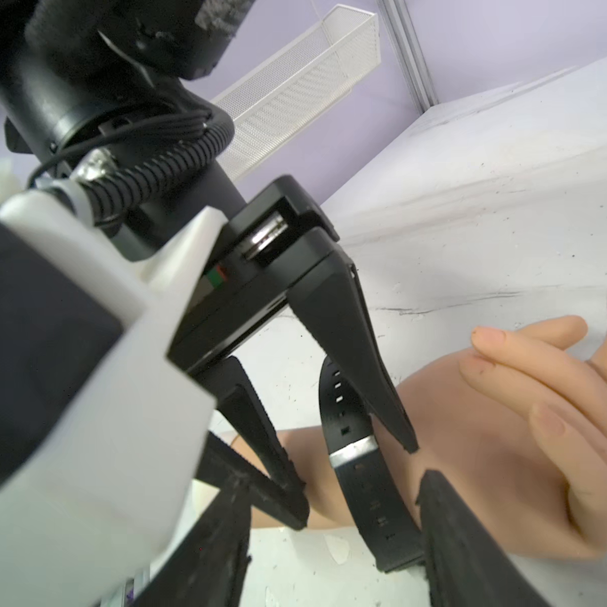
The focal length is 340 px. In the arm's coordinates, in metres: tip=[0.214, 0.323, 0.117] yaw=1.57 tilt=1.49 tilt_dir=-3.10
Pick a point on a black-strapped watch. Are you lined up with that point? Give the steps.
Black-strapped watch: pixel (383, 519)
Spot straight below the gripper: (333, 491)
Gap right in the image ≈ -0.006 m (measured parallel to the ground, though from here the point appears right of the landing spot)
Gap up in the image ≈ 0.017 m (measured parallel to the ground, though from here the point appears below the landing spot)
Image right, in the arm's axes = (cos(yaw), sin(yaw)) = (cos(1.57), sin(1.57)) = (0.001, 1.000)
Image up, in the arm's axes = (-sin(yaw), cos(yaw)) = (-1.000, 0.001)
Move = gap right × image right + gap up × image up = -0.006 × (0.001, 1.000) + 0.017 × (-1.000, 0.001) = (-0.017, -0.006) m
Target = tip + move = (0.214, 0.323) + (-0.017, -0.006) = (0.197, 0.317) m
Length of the move = √((-0.017)² + (-0.006)²) = 0.018 m
Lined up (within 0.02 m)? 0.018 < 0.02, so yes
